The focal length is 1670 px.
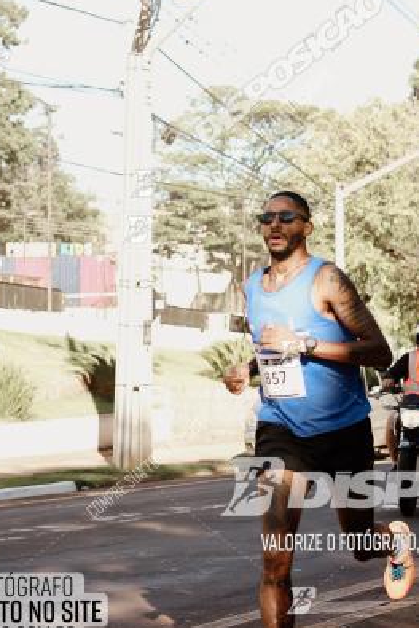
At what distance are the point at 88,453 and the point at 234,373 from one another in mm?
23903

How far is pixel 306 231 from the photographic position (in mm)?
7066

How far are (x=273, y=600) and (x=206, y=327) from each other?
51.4 meters

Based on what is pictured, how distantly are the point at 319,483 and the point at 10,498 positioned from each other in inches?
552

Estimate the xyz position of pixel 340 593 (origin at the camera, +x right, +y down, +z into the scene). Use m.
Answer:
(0.82, 1.75, 10.50)

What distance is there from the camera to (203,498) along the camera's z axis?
64.8 feet

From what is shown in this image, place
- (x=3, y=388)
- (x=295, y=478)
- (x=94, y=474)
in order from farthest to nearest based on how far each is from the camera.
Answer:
(x=3, y=388)
(x=94, y=474)
(x=295, y=478)

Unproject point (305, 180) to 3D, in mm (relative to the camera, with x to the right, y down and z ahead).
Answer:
(3177, -4420, 55305)

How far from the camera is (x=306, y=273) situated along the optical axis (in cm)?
697

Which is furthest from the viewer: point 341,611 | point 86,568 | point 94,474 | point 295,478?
point 94,474

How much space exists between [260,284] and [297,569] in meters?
5.27

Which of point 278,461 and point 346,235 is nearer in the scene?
point 278,461

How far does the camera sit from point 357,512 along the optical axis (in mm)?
7438

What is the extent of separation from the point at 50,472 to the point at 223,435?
12.2 meters

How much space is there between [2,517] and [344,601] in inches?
319

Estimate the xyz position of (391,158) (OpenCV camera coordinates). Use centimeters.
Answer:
(550, -470, 5038)

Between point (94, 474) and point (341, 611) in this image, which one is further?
point (94, 474)

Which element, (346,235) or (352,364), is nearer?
(352,364)

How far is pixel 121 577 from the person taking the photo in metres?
11.4

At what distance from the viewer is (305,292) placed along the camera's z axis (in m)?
6.94

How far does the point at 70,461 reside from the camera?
28.1 metres

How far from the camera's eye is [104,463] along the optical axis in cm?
2773

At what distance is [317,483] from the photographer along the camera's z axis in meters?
7.72
